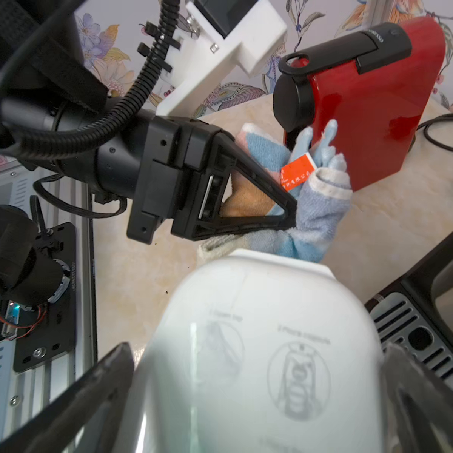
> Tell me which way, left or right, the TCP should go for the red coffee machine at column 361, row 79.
right
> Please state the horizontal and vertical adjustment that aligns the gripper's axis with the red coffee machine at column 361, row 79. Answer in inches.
right: 4.3 in and up: 3.5 in
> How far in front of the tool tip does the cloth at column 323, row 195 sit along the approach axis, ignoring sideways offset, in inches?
around 3.2 in
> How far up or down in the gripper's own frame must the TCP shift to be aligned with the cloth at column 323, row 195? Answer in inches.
up: 1.2 in
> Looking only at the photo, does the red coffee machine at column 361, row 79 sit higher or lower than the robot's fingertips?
higher
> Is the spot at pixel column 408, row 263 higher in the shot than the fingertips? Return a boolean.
true
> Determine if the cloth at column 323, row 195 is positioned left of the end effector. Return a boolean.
false
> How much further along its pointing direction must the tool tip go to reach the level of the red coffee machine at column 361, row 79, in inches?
around 9.6 in
